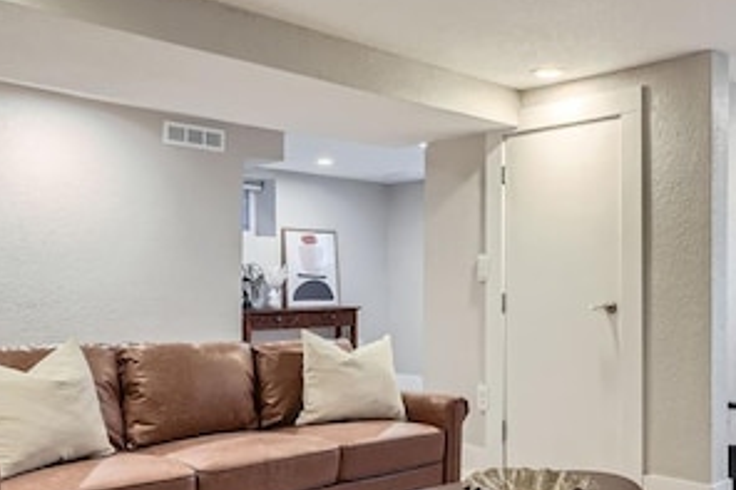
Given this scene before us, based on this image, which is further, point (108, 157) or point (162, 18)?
point (108, 157)

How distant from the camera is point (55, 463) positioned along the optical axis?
2.88 meters

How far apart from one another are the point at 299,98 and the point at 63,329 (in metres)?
2.11

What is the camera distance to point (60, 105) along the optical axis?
5.01 meters

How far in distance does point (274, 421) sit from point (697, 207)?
2.27 m

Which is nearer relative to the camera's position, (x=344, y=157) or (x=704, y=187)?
(x=704, y=187)

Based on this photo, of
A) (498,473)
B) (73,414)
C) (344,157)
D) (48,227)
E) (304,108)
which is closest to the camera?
(498,473)

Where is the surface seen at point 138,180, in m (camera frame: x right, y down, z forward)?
(-1.40, -0.39, 5.24)

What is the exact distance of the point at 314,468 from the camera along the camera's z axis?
306 cm

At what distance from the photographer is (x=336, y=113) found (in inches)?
168

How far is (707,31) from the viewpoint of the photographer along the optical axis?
329cm

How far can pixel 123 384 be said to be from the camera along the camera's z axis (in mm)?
3395

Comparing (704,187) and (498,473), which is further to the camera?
(704,187)

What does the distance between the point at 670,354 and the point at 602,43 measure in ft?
5.16

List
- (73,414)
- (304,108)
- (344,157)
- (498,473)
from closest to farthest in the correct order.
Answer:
(498,473) < (73,414) < (304,108) < (344,157)

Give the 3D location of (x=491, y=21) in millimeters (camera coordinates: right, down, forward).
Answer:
(549, -971, 3335)

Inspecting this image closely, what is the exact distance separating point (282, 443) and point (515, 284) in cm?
184

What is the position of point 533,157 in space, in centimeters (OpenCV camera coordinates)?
(97, -51, 438)

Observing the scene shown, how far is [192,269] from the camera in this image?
5.42 meters

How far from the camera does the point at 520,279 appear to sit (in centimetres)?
438

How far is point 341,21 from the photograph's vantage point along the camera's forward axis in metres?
3.47

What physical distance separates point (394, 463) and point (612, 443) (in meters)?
1.32

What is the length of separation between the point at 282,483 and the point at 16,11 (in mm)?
1893
